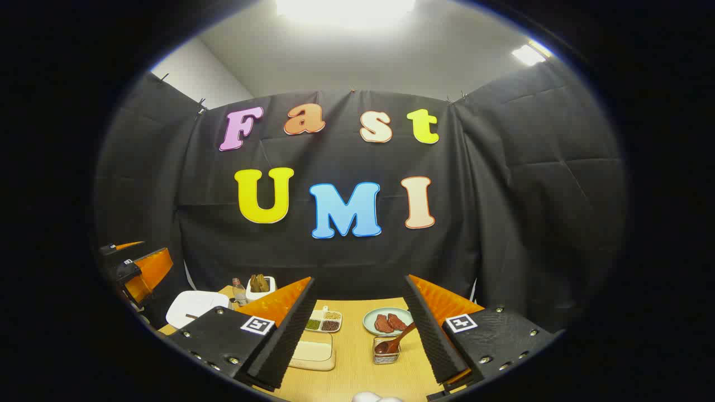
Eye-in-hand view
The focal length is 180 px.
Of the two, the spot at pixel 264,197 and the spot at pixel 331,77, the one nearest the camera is the spot at pixel 264,197.
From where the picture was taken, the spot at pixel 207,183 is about 761 millimetres away.
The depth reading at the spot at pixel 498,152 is 728 millimetres.
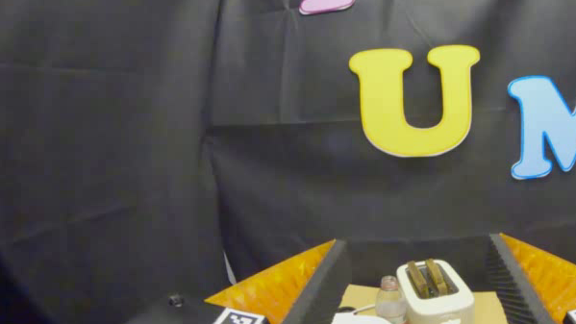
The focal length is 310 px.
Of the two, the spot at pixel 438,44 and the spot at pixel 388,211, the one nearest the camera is the spot at pixel 438,44.
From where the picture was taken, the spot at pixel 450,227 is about 784 millimetres away.
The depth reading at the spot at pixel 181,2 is 960 millimetres.
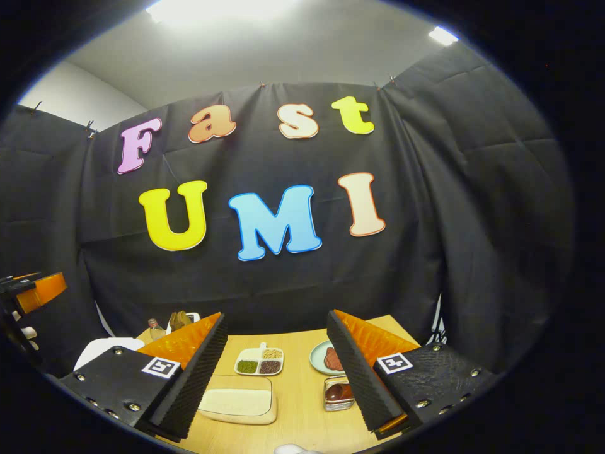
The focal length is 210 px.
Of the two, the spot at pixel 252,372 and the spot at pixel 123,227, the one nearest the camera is the spot at pixel 252,372.
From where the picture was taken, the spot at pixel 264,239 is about 808 millimetres away.
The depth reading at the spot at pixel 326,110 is 882 millimetres.
